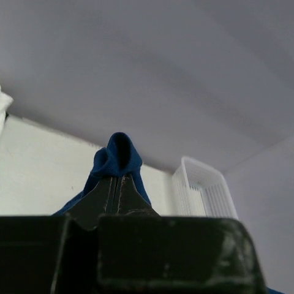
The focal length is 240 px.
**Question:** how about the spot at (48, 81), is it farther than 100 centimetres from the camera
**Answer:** No.

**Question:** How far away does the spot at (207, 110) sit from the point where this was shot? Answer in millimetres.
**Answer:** It's roughly 757 millimetres from the lens.

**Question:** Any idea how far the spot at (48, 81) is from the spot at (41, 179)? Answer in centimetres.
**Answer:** Estimated: 26.0 centimetres.

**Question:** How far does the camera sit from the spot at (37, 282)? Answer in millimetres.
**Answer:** The depth is 30 millimetres.

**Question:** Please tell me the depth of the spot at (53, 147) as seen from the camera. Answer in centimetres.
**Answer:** Depth: 69.5 centimetres.

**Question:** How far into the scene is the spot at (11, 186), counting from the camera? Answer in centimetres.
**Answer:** Roughly 55.8 centimetres.

